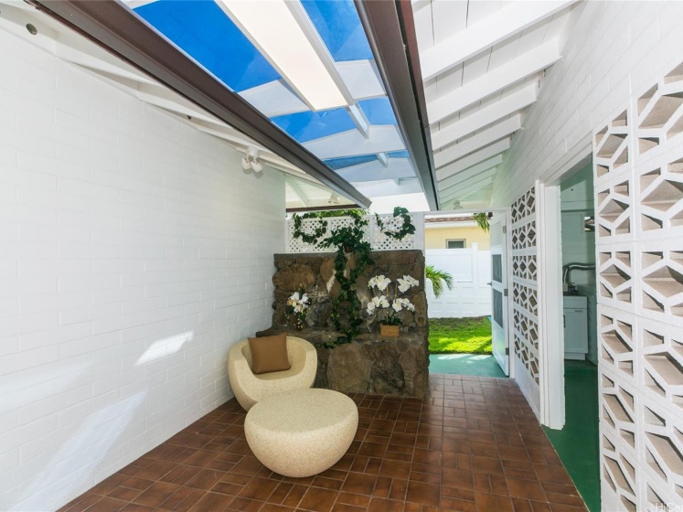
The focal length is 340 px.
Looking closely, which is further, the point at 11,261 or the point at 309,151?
the point at 309,151

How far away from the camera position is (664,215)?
1.32 meters

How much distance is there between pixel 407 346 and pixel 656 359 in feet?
8.91

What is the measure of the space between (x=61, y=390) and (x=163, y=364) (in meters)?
0.86

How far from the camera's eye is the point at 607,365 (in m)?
1.84

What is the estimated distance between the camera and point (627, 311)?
1612 mm

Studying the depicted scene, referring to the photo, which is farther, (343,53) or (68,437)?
(68,437)

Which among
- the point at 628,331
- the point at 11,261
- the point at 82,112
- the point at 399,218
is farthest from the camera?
the point at 399,218

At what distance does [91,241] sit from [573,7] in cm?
350

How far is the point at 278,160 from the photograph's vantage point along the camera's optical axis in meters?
4.09

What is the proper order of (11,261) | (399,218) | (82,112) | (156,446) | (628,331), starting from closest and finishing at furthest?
(628,331) → (11,261) → (82,112) → (156,446) → (399,218)

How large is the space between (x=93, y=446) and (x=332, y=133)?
293 cm

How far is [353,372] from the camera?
4.18 meters

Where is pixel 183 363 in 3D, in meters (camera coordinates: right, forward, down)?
(-1.50, 3.32, 1.02)

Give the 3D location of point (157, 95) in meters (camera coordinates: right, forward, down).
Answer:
(-1.49, 2.84, -1.31)

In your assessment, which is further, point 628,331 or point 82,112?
point 82,112

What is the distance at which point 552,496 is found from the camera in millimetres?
2249

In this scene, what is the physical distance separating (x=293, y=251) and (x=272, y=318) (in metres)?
1.06

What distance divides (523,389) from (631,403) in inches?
103

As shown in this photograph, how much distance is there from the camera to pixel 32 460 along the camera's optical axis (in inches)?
83.1

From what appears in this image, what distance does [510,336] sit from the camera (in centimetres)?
454

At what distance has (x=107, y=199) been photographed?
262 cm

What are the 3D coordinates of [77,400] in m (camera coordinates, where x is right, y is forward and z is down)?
(-1.78, 2.37, 0.98)
